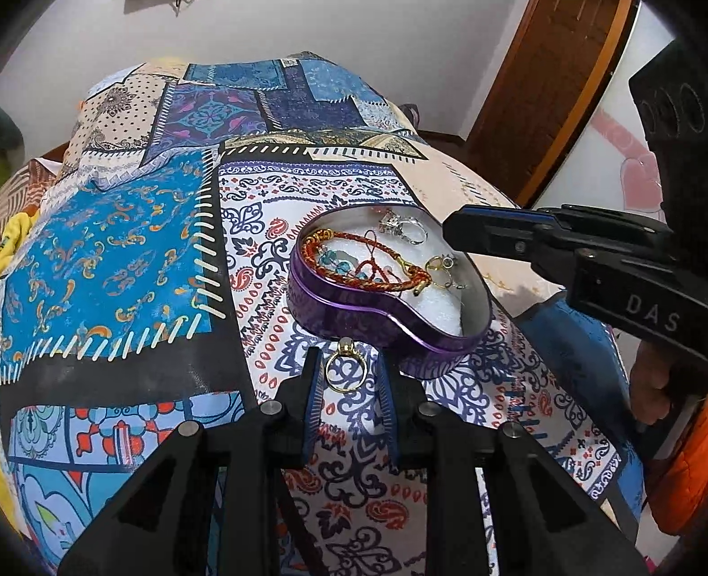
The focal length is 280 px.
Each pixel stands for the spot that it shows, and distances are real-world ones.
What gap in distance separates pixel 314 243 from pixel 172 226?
0.110 meters

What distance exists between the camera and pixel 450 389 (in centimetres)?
12.6

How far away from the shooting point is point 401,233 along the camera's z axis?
0.162m

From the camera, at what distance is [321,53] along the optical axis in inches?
40.22

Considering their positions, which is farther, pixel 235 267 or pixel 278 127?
pixel 278 127

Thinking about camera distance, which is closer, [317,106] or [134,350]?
[134,350]

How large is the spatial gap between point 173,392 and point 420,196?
24.3cm

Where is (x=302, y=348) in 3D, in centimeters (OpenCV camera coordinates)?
(-2.4, 2.8, 12.6)

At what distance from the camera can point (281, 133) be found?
0.258 metres

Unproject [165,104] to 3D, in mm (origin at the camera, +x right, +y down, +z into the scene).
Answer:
(-344, -333, 331)

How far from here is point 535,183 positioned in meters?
0.944

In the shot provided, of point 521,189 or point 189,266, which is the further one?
point 521,189

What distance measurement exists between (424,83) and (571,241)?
1.886 meters

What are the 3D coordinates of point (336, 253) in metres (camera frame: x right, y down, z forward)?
(-0.009, -0.017, 0.135)

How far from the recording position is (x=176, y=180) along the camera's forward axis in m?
0.202

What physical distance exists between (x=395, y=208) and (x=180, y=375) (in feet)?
0.490

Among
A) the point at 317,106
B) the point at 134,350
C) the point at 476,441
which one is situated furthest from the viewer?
the point at 317,106

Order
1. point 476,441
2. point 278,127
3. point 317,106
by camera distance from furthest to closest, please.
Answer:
point 317,106
point 278,127
point 476,441

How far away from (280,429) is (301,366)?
0.162ft

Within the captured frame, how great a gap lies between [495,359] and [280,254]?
5.45 inches

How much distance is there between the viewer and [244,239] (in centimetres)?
16.1

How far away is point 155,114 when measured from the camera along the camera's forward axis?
316mm

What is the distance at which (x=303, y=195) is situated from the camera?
0.192 metres
